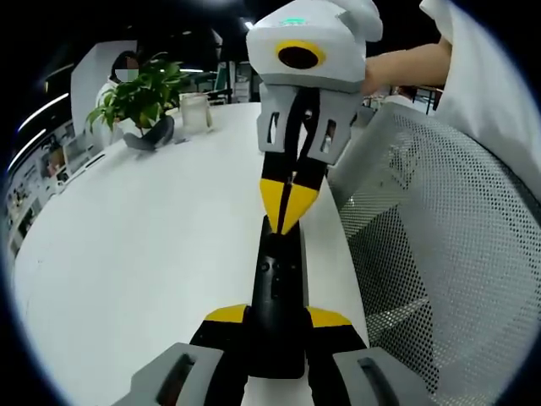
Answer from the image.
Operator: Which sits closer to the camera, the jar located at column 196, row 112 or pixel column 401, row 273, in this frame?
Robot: Pixel column 401, row 273.
